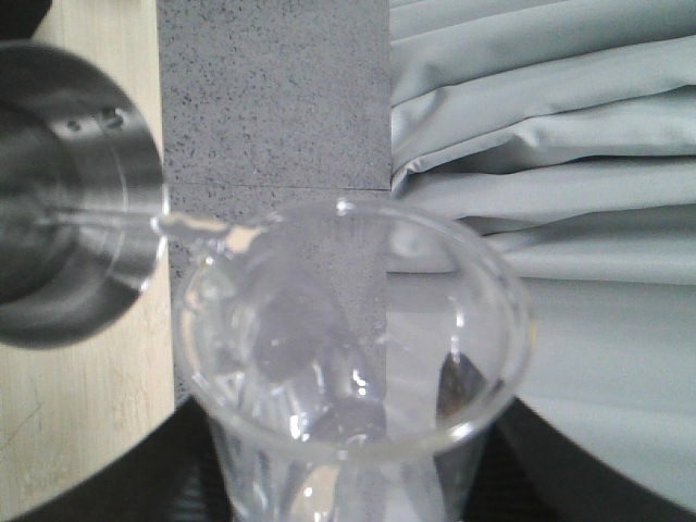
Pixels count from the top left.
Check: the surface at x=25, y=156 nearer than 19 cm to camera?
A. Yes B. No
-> A
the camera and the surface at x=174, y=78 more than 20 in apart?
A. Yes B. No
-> B
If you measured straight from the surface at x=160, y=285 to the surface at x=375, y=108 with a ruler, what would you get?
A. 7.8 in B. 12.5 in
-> B
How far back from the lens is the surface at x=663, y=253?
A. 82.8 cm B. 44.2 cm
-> B
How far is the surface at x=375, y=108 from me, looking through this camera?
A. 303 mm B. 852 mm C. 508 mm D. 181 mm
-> C
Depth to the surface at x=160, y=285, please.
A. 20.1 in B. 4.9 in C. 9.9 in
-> C
